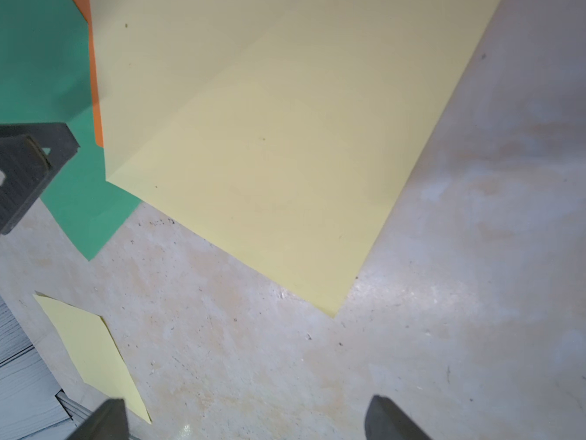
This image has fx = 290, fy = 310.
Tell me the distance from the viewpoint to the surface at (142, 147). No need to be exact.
about 19 cm

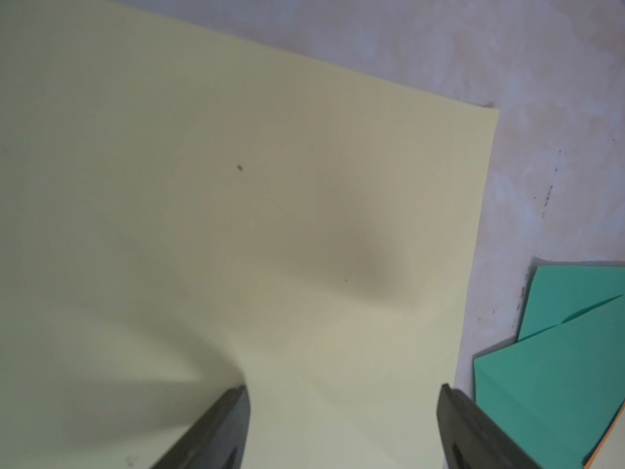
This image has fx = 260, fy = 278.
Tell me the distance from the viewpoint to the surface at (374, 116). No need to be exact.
about 9 cm

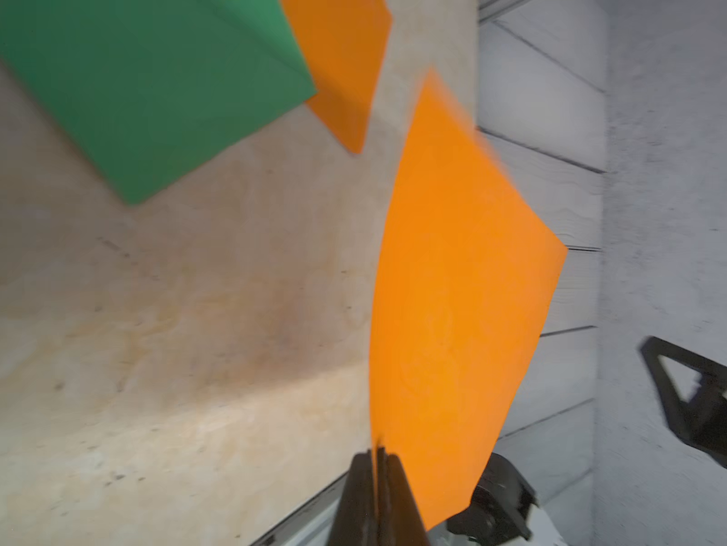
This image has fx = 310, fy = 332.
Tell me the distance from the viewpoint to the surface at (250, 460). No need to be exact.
about 24 cm

